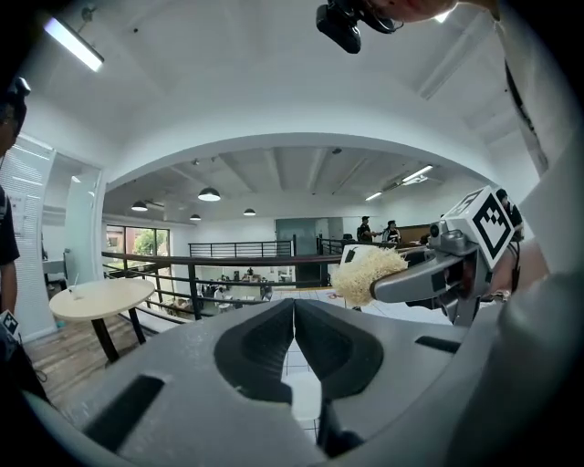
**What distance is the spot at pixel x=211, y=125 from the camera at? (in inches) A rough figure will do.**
I'd estimate 45 in.

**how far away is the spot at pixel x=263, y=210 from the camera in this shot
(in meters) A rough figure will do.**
Roughly 5.82 m from the viewpoint.

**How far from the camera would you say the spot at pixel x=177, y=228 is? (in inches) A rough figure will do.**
Somewhere near 220 in.

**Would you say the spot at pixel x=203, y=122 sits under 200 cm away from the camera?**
Yep

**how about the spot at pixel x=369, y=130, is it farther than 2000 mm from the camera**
Nope

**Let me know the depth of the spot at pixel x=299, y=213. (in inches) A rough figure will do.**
About 228 in from the camera.

